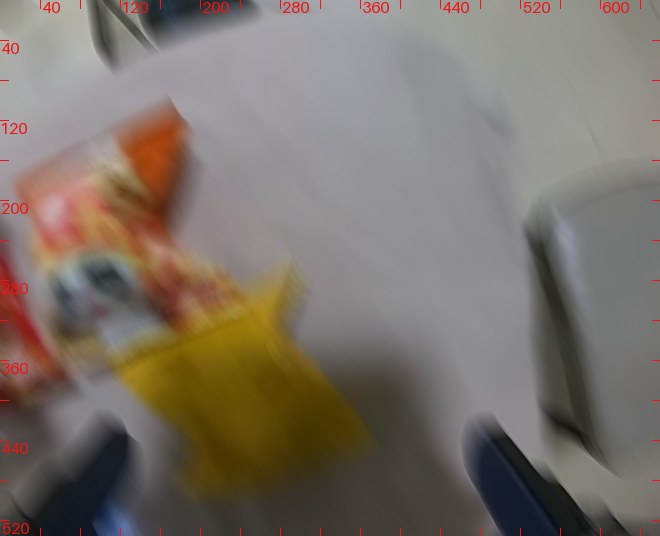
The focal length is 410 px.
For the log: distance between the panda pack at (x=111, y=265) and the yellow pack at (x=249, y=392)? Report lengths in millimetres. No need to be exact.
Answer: Roughly 74 millimetres in a straight line.
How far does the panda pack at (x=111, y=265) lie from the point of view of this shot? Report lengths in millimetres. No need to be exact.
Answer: I'd estimate 122 millimetres.
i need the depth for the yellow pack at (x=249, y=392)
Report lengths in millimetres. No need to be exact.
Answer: 158 millimetres.
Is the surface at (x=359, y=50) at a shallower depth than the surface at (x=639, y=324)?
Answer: Yes.
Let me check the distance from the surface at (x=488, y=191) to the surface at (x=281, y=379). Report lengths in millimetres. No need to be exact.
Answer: approx 125 millimetres
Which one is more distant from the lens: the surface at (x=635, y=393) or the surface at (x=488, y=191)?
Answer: The surface at (x=635, y=393) sits farther back.
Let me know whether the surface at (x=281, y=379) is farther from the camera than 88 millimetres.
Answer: Yes.
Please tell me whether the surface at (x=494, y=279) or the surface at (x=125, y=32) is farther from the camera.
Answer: the surface at (x=125, y=32)
